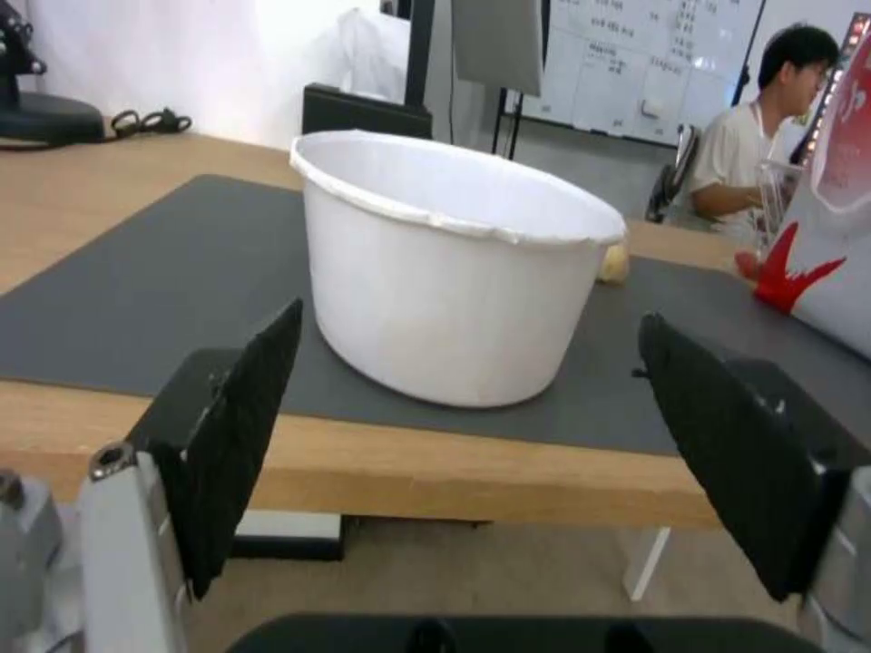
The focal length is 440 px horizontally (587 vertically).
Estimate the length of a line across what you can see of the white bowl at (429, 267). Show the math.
True size ≈ 17.5 cm
Edge pixels: (307, 227), (579, 317)
Size in the image = sqrt((579 - 307)^2 + (317 - 227)^2) = 287 px
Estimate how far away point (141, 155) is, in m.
0.597
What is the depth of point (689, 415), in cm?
10.5
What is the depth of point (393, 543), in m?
1.215
